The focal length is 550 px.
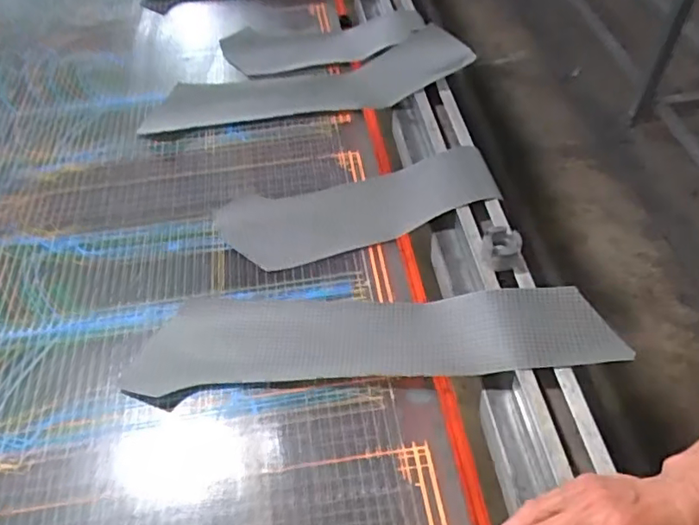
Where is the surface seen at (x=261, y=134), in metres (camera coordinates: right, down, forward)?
(-0.123, -0.178, 0.769)

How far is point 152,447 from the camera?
49.7 centimetres

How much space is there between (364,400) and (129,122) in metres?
0.545

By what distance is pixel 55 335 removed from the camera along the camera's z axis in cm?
57.6

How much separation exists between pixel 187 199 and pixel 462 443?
1.607 ft

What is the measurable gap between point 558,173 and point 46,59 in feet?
4.547

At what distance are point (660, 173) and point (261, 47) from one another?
1.321 meters

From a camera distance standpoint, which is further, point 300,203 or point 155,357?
point 300,203

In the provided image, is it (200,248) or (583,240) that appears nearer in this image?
(200,248)

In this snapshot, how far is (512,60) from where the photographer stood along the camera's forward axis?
2.081 metres

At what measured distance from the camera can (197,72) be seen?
89.5cm

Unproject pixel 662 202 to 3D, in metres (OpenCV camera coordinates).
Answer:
(0.897, -0.172, 1.587)

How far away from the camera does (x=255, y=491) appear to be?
47.0 centimetres

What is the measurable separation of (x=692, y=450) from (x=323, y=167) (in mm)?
497

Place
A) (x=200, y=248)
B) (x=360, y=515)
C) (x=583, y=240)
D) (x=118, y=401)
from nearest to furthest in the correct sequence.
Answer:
(x=360, y=515), (x=118, y=401), (x=200, y=248), (x=583, y=240)

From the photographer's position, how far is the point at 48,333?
22.77 inches

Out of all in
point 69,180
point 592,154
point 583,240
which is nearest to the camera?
point 69,180

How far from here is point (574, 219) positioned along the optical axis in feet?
5.194

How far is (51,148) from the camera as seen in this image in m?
0.770

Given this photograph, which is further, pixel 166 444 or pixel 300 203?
pixel 300 203

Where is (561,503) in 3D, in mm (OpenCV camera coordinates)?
(154, 175, 401)

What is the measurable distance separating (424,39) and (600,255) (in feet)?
3.256

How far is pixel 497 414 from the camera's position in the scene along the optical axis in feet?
1.631
